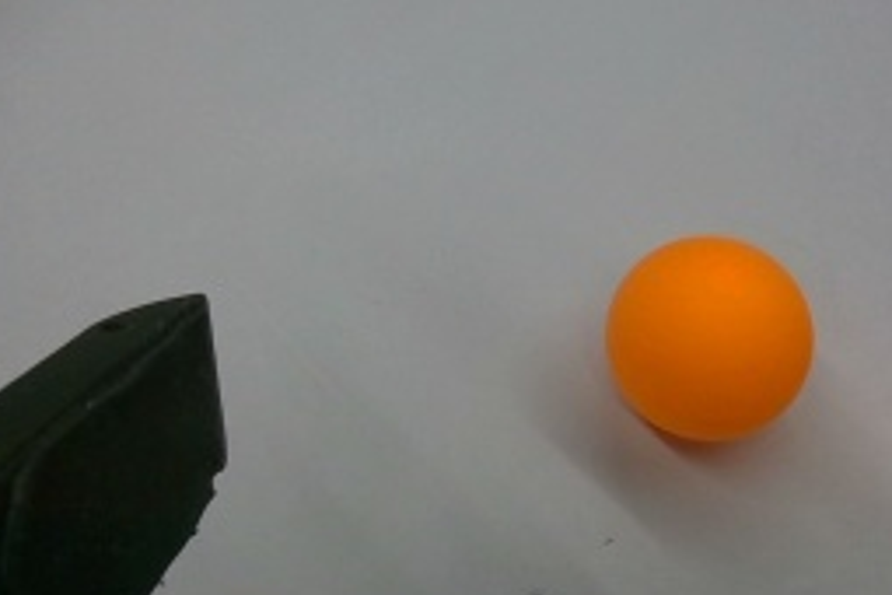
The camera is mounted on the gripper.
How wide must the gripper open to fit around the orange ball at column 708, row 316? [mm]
38
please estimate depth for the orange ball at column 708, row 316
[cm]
13.5
